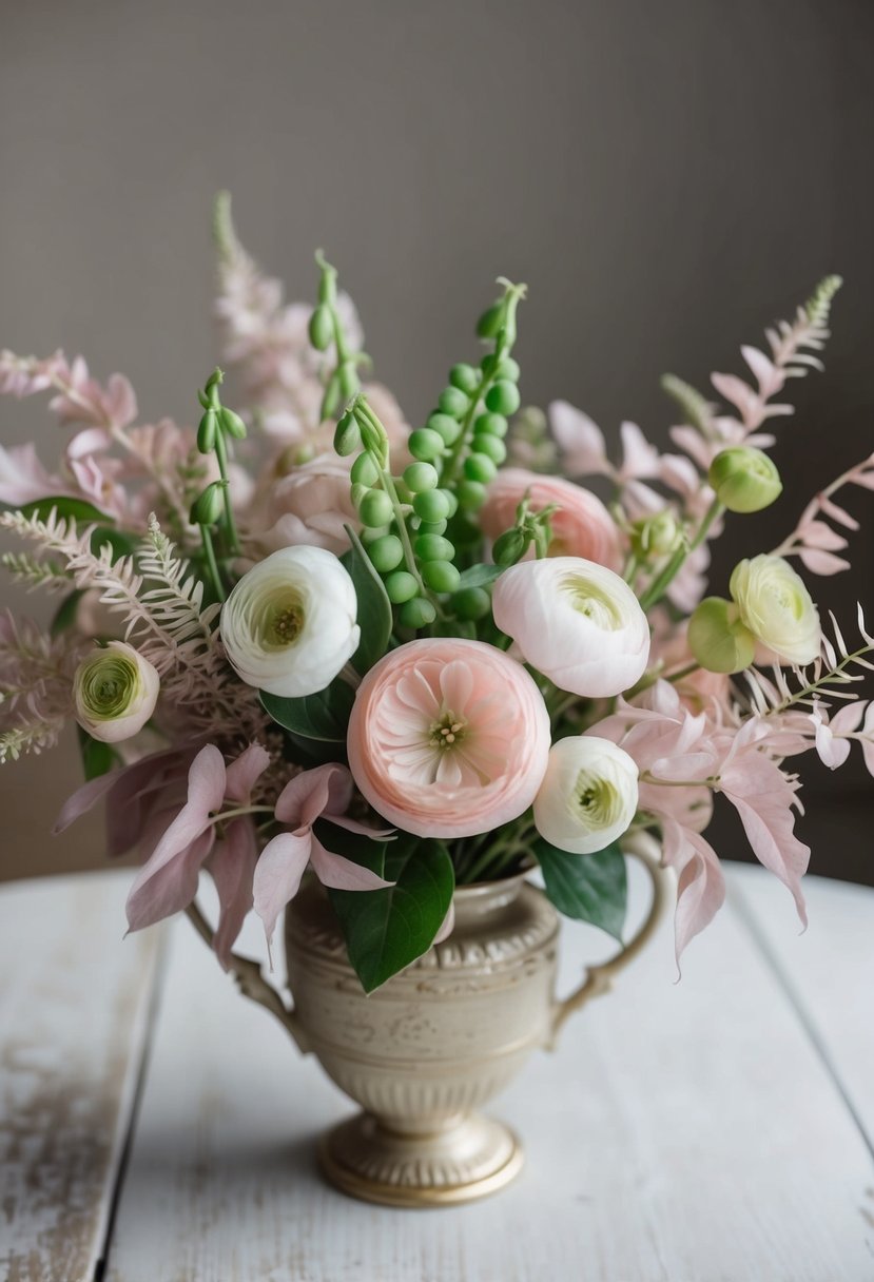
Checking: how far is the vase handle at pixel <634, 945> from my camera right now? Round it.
Approx. 31 inches
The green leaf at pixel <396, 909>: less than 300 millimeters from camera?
No
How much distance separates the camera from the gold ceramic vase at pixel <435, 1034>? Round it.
Approx. 29 inches
